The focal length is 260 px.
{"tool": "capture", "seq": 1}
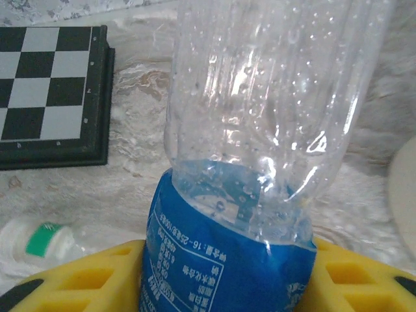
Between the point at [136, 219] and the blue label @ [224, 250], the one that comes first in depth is the blue label @ [224, 250].
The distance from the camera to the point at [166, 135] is 32 cm.
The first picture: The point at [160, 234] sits 7 cm from the camera.
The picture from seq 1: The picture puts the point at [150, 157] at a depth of 31 cm.
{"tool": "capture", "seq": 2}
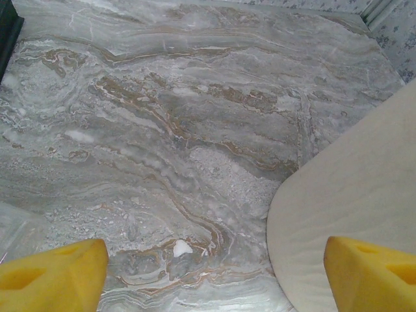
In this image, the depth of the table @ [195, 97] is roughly 38 cm.
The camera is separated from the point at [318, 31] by 56 cm.
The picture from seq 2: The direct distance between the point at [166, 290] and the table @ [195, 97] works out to 26 cm.
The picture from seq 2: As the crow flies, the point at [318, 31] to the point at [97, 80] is 47 cm.
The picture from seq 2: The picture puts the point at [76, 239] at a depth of 26 cm.
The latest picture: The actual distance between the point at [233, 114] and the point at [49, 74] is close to 25 cm.
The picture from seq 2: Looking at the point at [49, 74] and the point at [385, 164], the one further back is the point at [49, 74].
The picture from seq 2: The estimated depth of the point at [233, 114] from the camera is 39 cm.
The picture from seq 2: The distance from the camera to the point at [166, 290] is 26 cm.
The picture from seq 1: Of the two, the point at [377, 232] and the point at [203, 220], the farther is the point at [377, 232].
